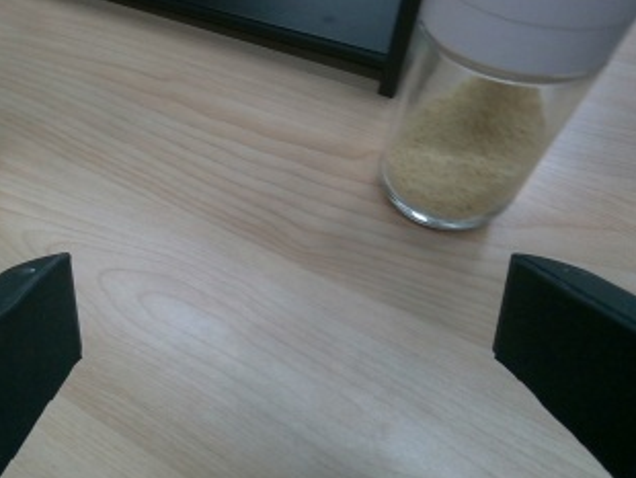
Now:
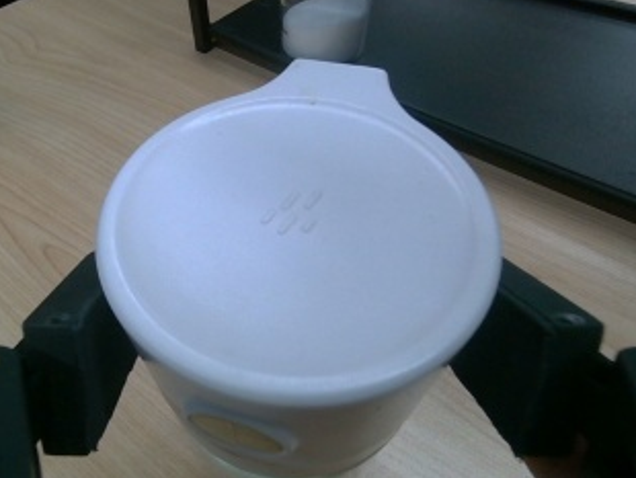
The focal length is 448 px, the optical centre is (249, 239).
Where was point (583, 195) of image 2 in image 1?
[221, 29]
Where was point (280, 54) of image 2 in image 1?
out of view
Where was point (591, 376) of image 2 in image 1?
on the gripper
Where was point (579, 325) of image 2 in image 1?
on the gripper
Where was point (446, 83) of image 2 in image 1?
out of view
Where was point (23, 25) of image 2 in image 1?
out of view
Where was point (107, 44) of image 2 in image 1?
out of view
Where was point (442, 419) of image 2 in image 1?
[55, 162]
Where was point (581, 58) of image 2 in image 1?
out of view
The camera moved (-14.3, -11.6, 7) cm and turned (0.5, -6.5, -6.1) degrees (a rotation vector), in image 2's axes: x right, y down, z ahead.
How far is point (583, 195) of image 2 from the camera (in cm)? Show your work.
Match in image 1: (221, 29)
Lens distortion: small
With the camera's turn undone = (221, 29) rotated by (-0.5, 6.5, 6.1) degrees = (294, 34)
Shift in x = 294 − 583 = -289 px
Pixels from centre = 294 − 249 = 45 px
Depth = (focal length × move right − pixels from centre × move ahead) ÷ shift = (448 × (-14.3) − 45 × 7) ÷ (-289) = (-6406.4 − 315) ÷ (-289) = -6721.4 ÷ (-289) = 23.3 cm
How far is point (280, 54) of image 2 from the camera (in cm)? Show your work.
Match in image 1: out of view, so can't triangulate
Depth by eye ≈ 30.5 cm
